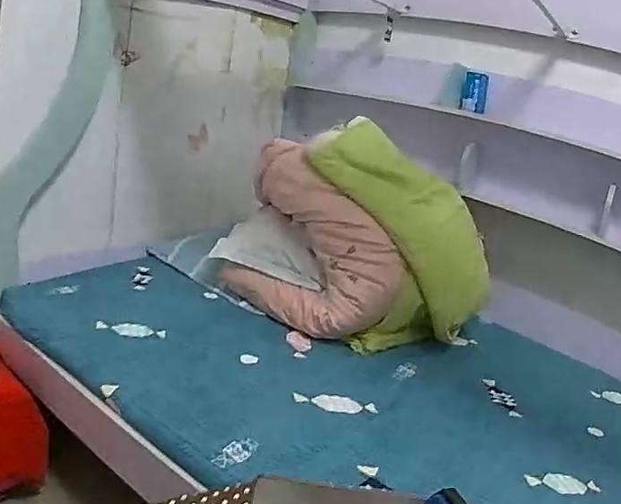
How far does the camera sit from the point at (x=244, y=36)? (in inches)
It's 71 in away.

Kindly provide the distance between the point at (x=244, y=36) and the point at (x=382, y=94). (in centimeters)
Roughly 51 cm in a straight line.

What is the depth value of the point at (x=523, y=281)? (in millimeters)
Maybe 1672 mm.

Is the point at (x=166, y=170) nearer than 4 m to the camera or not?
Yes

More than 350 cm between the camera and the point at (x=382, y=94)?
No

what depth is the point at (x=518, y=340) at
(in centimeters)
Approximately 163 cm.

